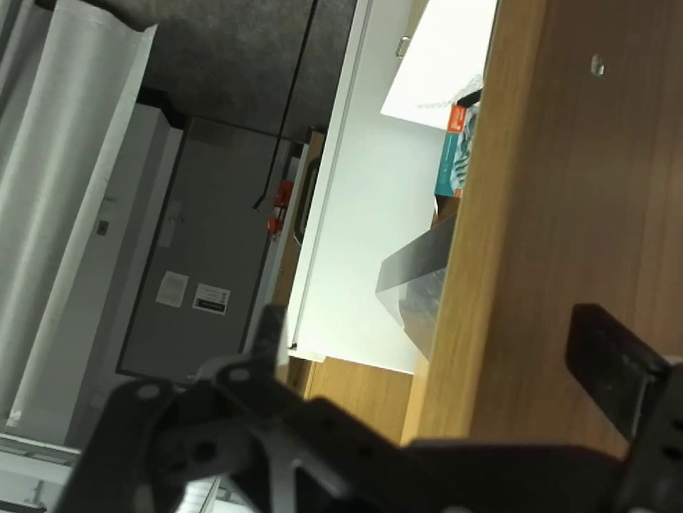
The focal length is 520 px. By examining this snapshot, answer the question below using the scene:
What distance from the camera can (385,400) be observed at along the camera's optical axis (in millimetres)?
2602

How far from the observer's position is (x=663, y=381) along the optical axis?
0.119 metres

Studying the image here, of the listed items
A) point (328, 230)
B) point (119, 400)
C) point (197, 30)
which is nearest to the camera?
point (119, 400)

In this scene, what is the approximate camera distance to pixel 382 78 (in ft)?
6.242

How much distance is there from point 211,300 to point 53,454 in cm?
182.8

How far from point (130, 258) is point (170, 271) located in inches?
13.41

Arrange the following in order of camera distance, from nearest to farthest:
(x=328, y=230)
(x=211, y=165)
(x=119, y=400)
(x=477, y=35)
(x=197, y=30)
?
(x=119, y=400), (x=477, y=35), (x=328, y=230), (x=197, y=30), (x=211, y=165)

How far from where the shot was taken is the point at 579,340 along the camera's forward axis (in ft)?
0.503

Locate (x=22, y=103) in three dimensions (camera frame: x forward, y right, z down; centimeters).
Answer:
(274.1, -171.3, -82.0)

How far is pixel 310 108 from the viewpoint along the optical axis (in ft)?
13.575

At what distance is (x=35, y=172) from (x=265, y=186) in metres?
1.988

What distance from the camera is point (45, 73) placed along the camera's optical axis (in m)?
2.701

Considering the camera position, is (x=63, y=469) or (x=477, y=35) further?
(x=63, y=469)

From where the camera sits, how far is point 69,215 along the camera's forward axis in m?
2.828

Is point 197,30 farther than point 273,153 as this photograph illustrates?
No

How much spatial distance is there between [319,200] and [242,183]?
269.5 cm

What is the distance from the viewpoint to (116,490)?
0.082 m

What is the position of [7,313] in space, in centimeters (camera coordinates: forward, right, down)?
(260.4, -170.7, 28.9)

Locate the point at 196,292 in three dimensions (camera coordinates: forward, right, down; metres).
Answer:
(4.156, -1.167, 0.289)

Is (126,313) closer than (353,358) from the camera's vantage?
No

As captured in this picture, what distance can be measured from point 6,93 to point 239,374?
327.0cm

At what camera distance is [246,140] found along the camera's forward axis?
14.786 ft

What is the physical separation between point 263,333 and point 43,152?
3.087 meters
